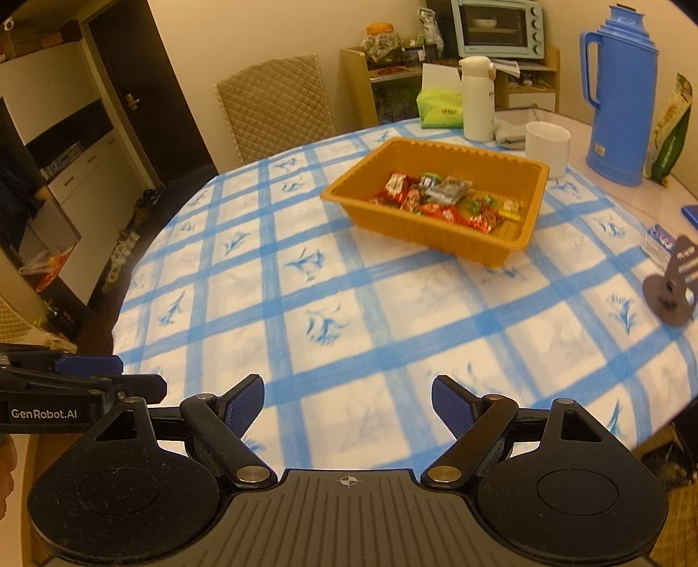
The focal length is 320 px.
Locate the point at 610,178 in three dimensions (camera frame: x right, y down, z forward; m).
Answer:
(0.501, -0.235, 0.438)

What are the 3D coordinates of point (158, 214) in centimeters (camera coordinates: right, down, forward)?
(-164.0, -75.5, 240.7)

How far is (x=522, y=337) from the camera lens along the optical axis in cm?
30.2

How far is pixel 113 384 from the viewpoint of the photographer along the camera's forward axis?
0.464 ft

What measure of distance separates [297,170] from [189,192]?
2.378 m

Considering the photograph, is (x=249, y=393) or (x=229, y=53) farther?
(x=229, y=53)

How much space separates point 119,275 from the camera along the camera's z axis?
6.328 feet

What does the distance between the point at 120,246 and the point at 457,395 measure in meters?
2.770

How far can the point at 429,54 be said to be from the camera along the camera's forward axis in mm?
1005

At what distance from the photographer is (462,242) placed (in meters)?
0.359

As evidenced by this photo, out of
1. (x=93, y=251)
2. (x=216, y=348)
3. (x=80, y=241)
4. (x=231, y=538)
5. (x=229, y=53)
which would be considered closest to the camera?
(x=231, y=538)

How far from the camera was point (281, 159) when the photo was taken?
27.89 inches

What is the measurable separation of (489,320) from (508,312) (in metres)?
0.024

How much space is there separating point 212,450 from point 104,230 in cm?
277.1

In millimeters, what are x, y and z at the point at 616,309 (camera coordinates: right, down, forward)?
(314, 9, 287)

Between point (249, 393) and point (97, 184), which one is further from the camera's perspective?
point (97, 184)

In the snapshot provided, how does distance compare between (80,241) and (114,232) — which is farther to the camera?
(114,232)

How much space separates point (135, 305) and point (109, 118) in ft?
9.955

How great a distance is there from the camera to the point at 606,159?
0.428 meters

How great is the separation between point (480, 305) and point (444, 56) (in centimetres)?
132.0

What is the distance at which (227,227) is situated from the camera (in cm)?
55.8

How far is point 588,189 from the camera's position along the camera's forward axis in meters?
0.432

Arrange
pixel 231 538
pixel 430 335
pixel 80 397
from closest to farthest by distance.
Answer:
pixel 231 538 → pixel 80 397 → pixel 430 335
